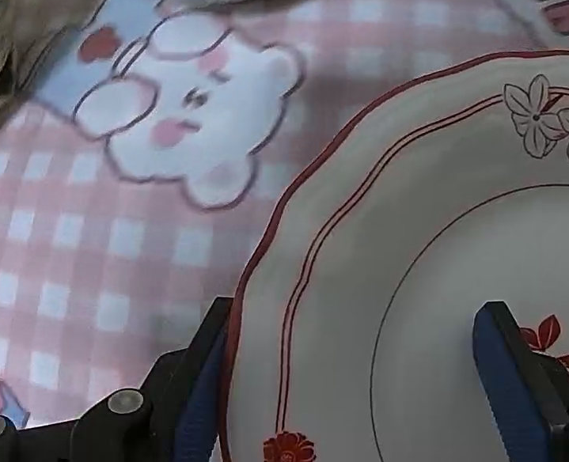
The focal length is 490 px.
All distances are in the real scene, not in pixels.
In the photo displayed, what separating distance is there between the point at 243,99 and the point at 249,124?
0.036 ft

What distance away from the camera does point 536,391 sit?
7.8 cm

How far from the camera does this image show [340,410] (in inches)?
4.29

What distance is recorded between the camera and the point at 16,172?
17.2 centimetres

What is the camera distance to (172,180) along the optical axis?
15.9 cm

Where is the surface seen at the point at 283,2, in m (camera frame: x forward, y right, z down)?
(0.176, -0.002, -0.089)

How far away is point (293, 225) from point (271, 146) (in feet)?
0.18

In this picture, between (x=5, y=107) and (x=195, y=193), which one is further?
(x=5, y=107)

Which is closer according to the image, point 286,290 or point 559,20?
point 286,290

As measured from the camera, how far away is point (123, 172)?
0.16 m

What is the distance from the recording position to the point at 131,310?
0.488ft

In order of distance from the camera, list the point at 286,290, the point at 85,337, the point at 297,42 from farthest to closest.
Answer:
the point at 297,42 > the point at 85,337 > the point at 286,290

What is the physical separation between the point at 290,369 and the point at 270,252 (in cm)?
2.6

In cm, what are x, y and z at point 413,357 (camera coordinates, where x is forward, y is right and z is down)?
(12.2, 3.3, 3.4)

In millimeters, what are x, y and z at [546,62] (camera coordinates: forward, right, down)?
(115, 72, -46)

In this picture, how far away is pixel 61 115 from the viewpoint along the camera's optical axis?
0.18 metres

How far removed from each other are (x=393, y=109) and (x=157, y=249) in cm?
8.6

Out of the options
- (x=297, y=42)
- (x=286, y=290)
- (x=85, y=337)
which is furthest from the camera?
(x=297, y=42)

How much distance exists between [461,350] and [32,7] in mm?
240

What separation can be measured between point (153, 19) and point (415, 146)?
0.13 m

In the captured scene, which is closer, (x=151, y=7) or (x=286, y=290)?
(x=286, y=290)

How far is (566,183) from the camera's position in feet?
0.41

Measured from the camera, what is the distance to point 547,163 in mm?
123
